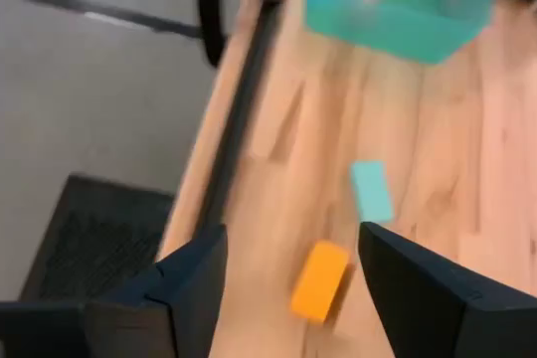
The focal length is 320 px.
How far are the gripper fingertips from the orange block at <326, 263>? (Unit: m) 0.168 m
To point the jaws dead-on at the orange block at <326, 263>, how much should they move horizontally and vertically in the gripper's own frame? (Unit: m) right: 0.042 m; down: 0.097 m
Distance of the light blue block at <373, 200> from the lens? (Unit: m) 0.302 m
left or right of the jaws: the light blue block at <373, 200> right
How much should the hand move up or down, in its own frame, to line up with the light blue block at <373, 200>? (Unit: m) down: 0.063 m
